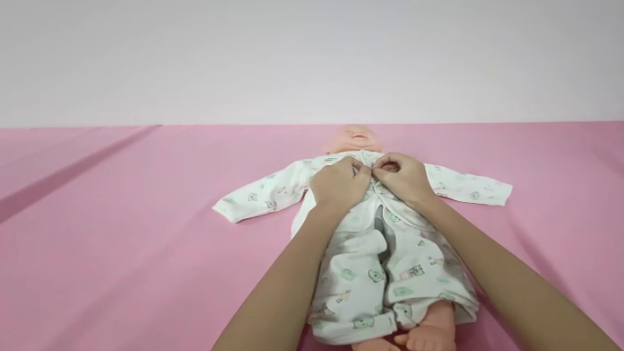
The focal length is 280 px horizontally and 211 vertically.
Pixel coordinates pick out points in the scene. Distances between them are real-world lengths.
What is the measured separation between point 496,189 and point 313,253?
0.363 metres

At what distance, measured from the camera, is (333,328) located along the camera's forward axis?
0.769 ft

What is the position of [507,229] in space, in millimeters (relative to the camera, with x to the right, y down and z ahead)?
(293, 105, 381)

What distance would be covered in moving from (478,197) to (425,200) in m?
0.190

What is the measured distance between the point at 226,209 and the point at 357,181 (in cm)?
22.2

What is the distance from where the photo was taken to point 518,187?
0.466m

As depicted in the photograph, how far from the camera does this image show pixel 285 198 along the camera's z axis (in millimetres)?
471

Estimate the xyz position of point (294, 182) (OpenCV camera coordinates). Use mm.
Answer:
(-27, 15, 471)

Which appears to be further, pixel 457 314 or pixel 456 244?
pixel 456 244

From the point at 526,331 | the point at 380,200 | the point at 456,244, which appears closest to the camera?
the point at 526,331

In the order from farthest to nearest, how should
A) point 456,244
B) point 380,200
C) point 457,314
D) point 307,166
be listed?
point 307,166 → point 380,200 → point 456,244 → point 457,314

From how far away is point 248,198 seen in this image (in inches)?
18.36

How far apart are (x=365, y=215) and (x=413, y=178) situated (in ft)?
0.289

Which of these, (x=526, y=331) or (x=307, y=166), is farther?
(x=307, y=166)

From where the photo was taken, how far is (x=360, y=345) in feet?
0.739

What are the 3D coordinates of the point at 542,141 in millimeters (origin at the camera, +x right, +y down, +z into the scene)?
(566, -112, 623)

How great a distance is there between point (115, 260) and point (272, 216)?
0.678ft

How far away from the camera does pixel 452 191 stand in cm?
45.3

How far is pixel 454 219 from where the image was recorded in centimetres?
30.5

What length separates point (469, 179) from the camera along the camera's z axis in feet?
1.515

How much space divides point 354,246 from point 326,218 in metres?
0.050

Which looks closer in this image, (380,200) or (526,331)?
(526,331)

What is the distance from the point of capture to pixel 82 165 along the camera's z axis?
67.7 centimetres
